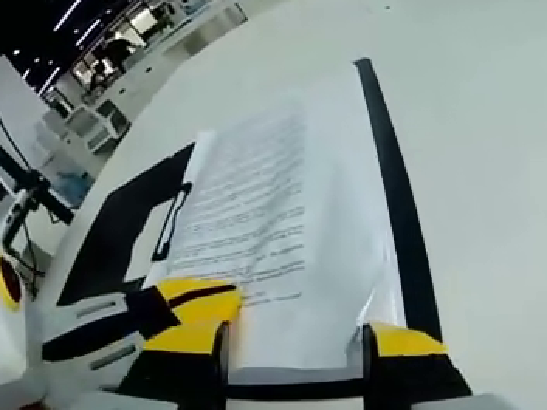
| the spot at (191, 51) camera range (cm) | 279.4 |
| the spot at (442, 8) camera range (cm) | 31.0 |
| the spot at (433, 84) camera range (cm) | 23.4 |
